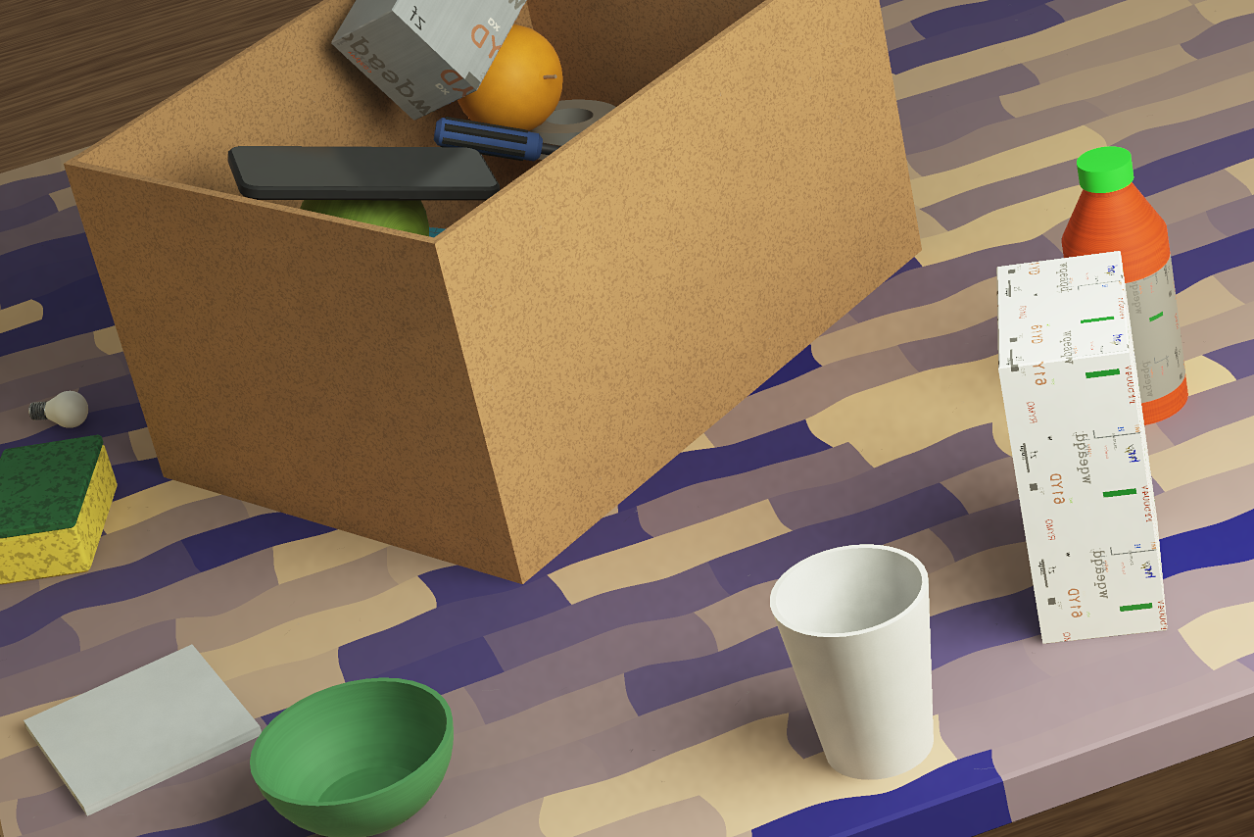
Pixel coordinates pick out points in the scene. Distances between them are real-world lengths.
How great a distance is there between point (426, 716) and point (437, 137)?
470mm

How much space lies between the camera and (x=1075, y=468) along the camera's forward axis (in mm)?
1614

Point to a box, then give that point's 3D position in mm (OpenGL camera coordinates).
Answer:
[1080, 447], at (225, -14, -1608)

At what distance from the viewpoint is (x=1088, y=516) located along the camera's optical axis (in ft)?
5.343

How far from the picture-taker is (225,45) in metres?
4.703

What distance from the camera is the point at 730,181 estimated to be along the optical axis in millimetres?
1895

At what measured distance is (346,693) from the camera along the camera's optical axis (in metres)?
1.690

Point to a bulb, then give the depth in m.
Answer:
(62, 410), 2.068 m

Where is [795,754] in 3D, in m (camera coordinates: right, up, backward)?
(0.085, -0.170, -1.634)

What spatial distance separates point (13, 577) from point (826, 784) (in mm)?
571

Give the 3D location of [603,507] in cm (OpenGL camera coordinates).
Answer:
(-1.3, -5.1, -186.2)

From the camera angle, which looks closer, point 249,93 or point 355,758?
point 355,758

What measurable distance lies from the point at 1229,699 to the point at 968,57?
79.5 cm

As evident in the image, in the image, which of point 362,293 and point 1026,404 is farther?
point 362,293

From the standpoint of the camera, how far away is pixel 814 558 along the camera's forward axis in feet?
5.275

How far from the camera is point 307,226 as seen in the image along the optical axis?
1.774 metres

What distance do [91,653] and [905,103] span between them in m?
0.732

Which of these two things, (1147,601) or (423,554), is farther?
(423,554)

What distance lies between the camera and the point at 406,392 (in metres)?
1.795
